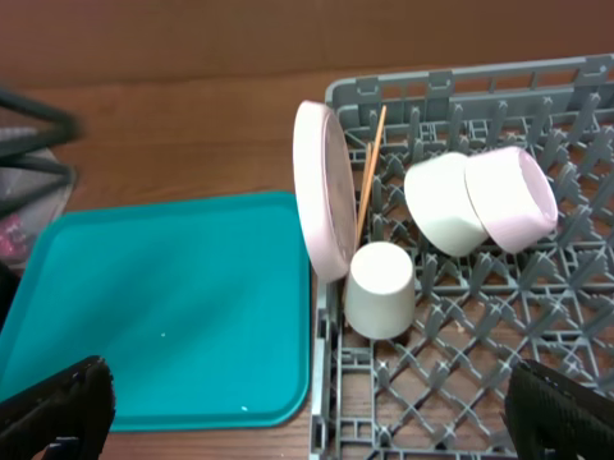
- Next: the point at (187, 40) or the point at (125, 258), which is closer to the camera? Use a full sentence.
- Of the two, the point at (187, 40) and the point at (125, 258), the one nearest the camera is the point at (125, 258).
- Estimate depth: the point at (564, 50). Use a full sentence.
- The depth of the point at (564, 50) is 63.7 cm.
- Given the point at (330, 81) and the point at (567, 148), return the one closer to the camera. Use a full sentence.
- Out of the point at (330, 81) and the point at (567, 148), closest to the camera is the point at (567, 148).
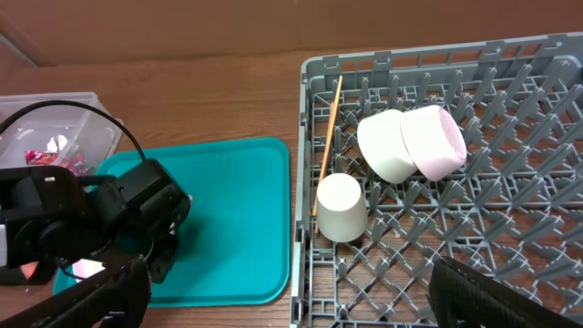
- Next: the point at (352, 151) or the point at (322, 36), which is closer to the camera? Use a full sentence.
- Of the two, the point at (352, 151) and the point at (322, 36), the one nearest the camera is the point at (352, 151).
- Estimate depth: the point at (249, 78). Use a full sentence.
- The depth of the point at (249, 78) is 71.3 cm.
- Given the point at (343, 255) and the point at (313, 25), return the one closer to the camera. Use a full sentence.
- Out of the point at (343, 255) and the point at (313, 25), closest to the camera is the point at (343, 255).
